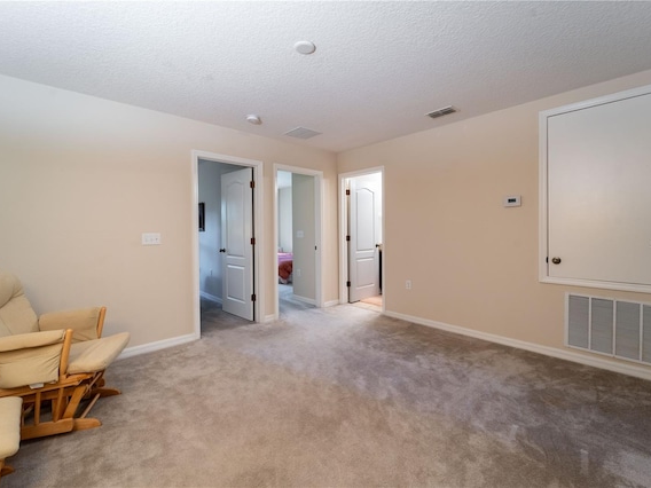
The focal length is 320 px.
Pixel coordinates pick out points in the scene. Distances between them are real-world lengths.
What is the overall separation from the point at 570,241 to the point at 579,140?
909mm

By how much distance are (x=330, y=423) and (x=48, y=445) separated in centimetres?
167

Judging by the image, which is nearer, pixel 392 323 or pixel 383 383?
pixel 383 383

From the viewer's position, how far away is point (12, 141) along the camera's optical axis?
8.49ft

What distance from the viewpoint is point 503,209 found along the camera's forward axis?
340 centimetres

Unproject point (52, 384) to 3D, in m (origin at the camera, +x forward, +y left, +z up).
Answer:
(1.90, 1.63, -0.84)

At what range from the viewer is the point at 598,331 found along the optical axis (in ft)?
9.39

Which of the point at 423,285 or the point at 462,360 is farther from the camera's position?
the point at 423,285

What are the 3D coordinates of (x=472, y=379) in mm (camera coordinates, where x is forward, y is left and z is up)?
(2648, -1213, -1119)

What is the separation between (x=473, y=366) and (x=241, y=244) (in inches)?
124

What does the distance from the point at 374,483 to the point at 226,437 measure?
0.91 meters

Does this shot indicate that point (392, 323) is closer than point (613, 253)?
No

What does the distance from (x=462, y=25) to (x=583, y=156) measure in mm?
1800

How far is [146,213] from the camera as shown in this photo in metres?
3.28

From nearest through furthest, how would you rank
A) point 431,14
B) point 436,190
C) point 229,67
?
point 431,14
point 229,67
point 436,190

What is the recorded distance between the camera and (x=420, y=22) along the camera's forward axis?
196cm

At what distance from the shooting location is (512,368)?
2862mm

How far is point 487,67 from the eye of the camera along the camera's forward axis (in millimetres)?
2486

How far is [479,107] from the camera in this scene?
10.7ft

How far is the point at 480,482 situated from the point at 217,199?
489cm

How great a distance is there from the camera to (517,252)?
332 cm

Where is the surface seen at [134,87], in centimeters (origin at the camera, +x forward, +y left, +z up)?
(277, 166, 136)

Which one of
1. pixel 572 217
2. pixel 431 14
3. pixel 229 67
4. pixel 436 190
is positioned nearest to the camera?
pixel 431 14
